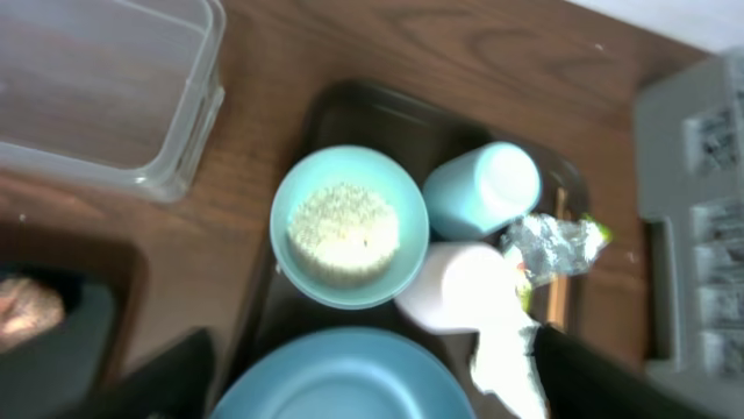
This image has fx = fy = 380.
* **jaw tip to the light-blue cup @ (344, 163) distance (centimeters):** 22
* **fingertips → the shiny wrapper @ (559, 244) (centimeters):** 30
